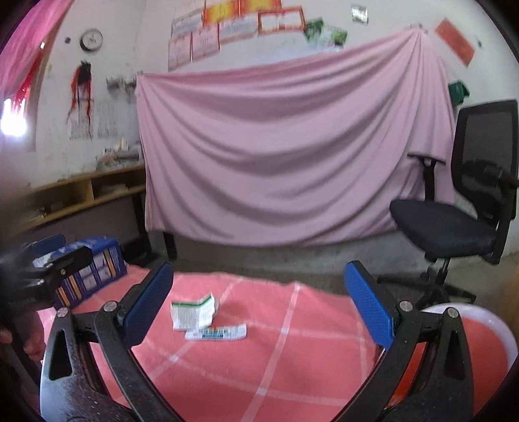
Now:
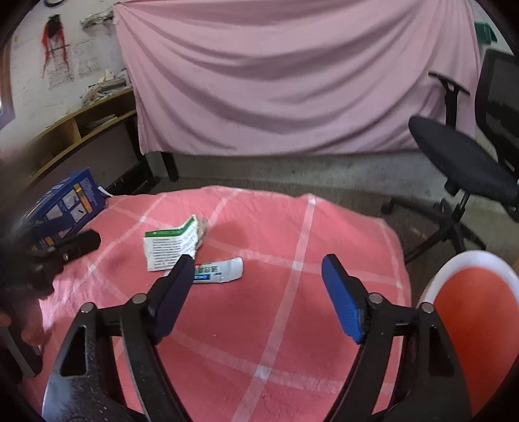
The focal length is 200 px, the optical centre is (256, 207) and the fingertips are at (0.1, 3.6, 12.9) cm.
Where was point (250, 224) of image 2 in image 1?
[251, 303]
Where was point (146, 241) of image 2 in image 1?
[172, 308]
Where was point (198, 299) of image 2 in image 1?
[214, 349]
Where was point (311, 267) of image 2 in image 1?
[295, 331]
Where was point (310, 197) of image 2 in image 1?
[296, 284]
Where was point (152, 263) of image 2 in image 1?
[177, 324]
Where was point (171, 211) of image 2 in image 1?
[189, 289]
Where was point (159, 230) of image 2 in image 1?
[183, 302]
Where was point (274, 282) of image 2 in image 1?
[268, 340]
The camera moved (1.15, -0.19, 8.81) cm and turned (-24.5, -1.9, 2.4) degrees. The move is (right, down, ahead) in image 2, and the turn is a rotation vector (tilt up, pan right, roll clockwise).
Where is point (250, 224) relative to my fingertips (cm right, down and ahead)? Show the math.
In image 1: (251, 303)
Lens distortion: too large to triangulate
Estimated depth: about 21.3 cm
Right of the camera = (x - centre x) * depth / focal length = (250 - 256) * 21.3 / 200 = -0.6 cm
Down from the camera = (y - centre y) * depth / focal length = (224 - 207) * 21.3 / 200 = 1.8 cm
From the fingertips = (right, down, depth) - fingertips = (-0.6, 1.8, 21.3) - (0.1, 3.6, 12.9) = (-0.7, -1.8, 8.4) cm
Between the fingers? no
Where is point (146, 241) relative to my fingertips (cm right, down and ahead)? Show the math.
In image 1: (172, 308)
Lens distortion: large, but it mostly cancels out here
Corrected for the turn = (172, 308) rotated by (24.5, 1.9, -2.4) degrees = (190, 217)
Disparity in x = 190 - 146 = 44 px
Pixels from centre = 190 - 256 = -66 px
Depth = (focal length * move right - pixels from centre * move ahead) / disparity = (200 * 1.15 - (-66) * 8.81) / 44 = (230 - (-581.46)) / 44 = 811.46 / 44 = 18.4 cm
Right of the camera: about -11.5 cm
Down from the camera: about 3.5 cm
From the fingertips = (right, down, depth) - fingertips = (-11.5, 3.5, 18.4) - (0.1, 3.6, 12.9) = (-11.6, -0.1, 5.5) cm
Between the fingers? no
